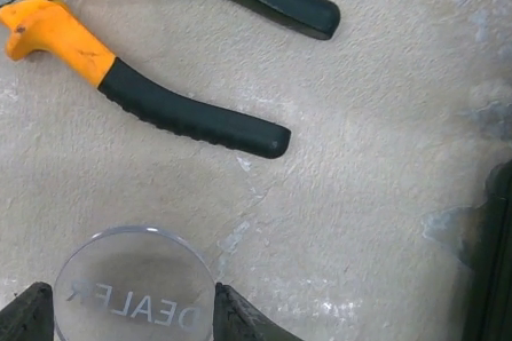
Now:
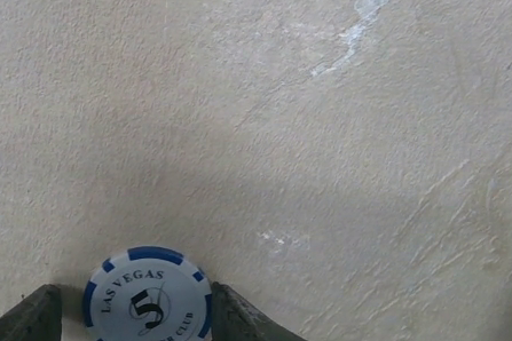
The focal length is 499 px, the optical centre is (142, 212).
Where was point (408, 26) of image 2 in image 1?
[260, 253]
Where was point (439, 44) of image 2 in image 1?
[287, 261]
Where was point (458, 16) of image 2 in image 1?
[296, 242]
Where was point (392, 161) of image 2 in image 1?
out of view
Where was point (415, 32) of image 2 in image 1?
[267, 256]
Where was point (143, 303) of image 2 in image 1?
out of view
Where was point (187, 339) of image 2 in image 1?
out of view
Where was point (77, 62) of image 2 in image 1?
hidden
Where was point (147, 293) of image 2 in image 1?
out of view
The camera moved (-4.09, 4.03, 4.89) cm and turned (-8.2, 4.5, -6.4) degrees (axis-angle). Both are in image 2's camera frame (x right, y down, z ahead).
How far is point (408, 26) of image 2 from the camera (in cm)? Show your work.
In image 1: (260, 253)
Lens distortion: small
With the camera's turn undone = (260, 253) rotated by (8.2, -4.5, 6.4) degrees = (218, 192)
Parallax in x = 218 - 408 = -190 px
Pixels from centre = 218 - 142 = 76 px
Depth = (focal length * move right - pixels from centre * move ahead) / parallax = (499 * (-4.09) - 76 * 4.89) / (-190) = (-2040.91 - 371.64) / (-190) = -2412.55 / (-190) = 12.7 cm
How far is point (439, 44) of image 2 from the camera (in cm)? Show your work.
In image 1: (287, 261)
Lens distortion: small
With the camera's turn undone = (287, 261) rotated by (8.2, -4.5, 6.4) degrees = (242, 203)
Parallax in x = 242 - 439 = -197 px
Pixels from centre = 242 - 142 = 100 px
Depth = (focal length * move right - pixels from centre * move ahead) / parallax = (499 * (-4.09) - 100 * 4.89) / (-197) = (-2040.91 - 489) / (-197) = -2529.91 / (-197) = 12.8 cm
